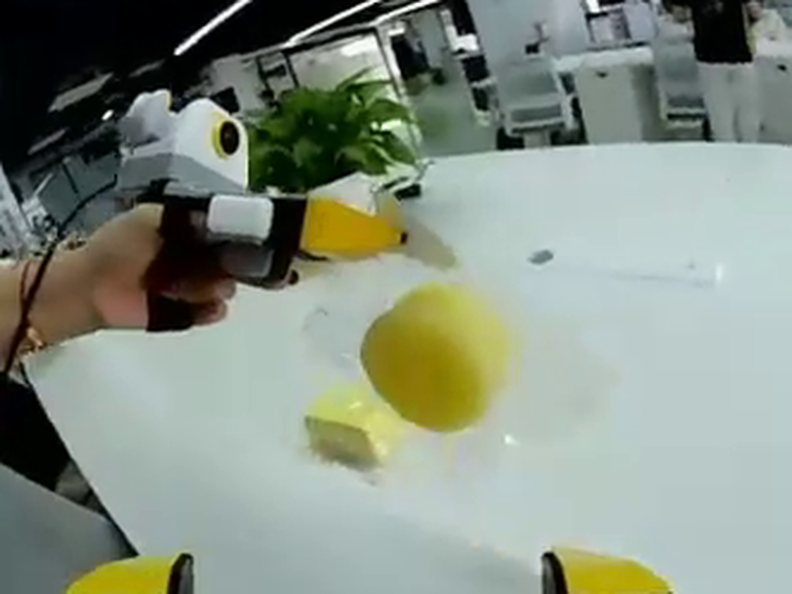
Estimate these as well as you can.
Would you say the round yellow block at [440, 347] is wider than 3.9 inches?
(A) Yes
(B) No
(B) No
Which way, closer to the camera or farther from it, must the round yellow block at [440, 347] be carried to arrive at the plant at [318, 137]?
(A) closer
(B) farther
(B) farther
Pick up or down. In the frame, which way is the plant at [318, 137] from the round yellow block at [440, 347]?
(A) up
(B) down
(A) up
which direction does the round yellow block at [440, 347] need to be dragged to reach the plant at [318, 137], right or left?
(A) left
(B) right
(A) left
